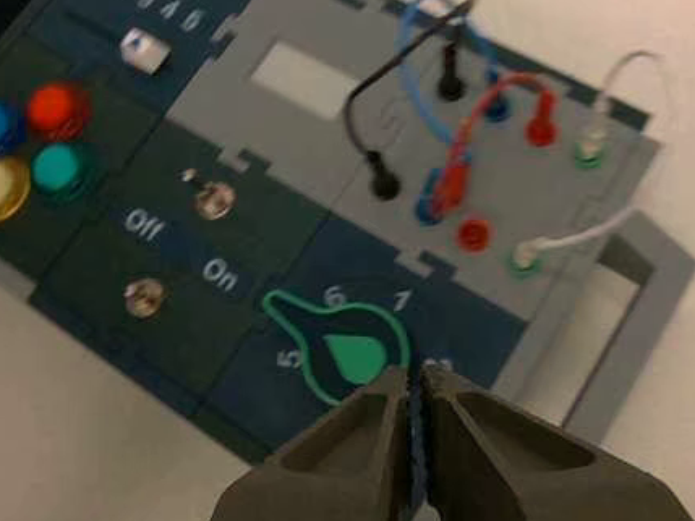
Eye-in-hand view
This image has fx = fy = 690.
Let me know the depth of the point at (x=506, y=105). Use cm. That's 30.2cm.
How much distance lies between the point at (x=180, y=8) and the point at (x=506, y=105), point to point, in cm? approx 17.3cm
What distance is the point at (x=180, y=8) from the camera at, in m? Roughly 0.353m from the viewpoint.
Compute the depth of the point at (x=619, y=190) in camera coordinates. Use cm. 28.6cm, roughly.
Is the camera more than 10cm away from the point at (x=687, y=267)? yes
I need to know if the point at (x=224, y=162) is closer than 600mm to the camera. yes
